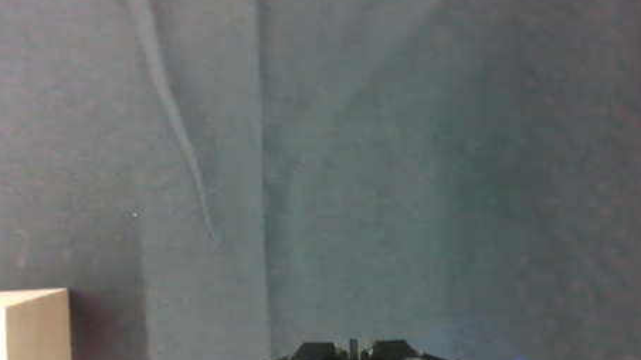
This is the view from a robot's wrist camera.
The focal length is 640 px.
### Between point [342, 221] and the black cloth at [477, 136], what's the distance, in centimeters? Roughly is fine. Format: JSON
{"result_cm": 8}

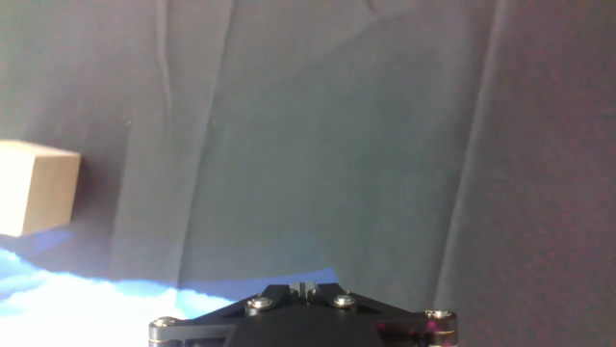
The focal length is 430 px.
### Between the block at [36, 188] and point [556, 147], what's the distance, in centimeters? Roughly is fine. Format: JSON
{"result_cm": 39}

